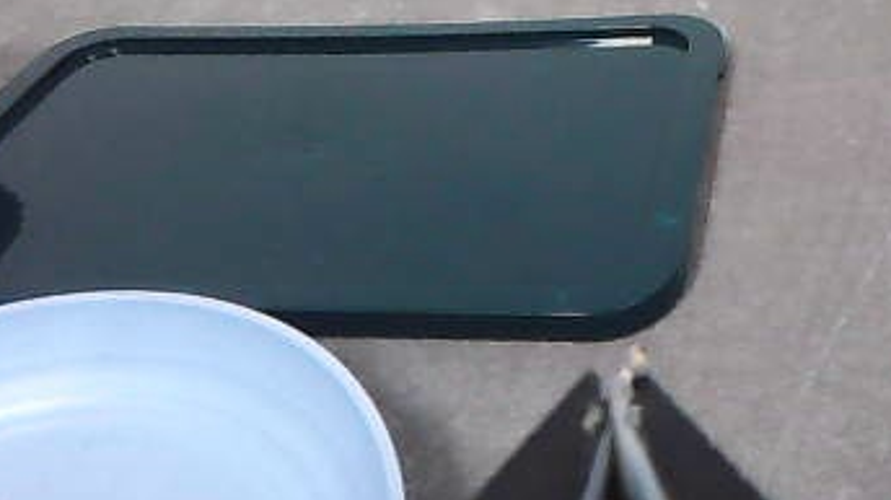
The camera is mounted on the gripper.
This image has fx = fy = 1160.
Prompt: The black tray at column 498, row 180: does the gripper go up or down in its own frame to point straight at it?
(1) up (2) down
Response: 2

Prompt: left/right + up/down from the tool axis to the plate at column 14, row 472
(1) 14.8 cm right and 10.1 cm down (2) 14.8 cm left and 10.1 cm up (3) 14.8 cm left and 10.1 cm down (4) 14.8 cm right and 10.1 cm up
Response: 3

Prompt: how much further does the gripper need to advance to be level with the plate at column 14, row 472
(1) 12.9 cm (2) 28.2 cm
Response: 1

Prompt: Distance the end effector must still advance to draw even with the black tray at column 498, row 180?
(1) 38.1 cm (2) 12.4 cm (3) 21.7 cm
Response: 3

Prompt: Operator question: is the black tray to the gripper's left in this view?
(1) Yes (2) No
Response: 1

